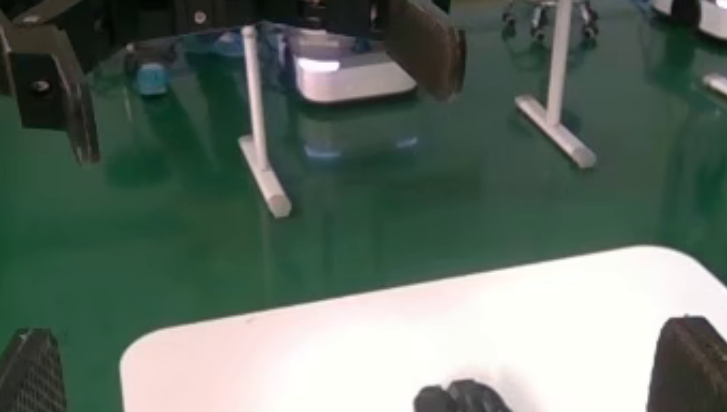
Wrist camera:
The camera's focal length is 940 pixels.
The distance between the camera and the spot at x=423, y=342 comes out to 0.84m.
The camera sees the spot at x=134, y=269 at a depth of 2.35m.
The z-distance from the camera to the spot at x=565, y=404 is 0.77m.
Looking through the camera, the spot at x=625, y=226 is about 2.48m away.
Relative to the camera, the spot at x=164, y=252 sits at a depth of 2.42m.
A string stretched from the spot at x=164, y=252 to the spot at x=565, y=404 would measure 1.79m.
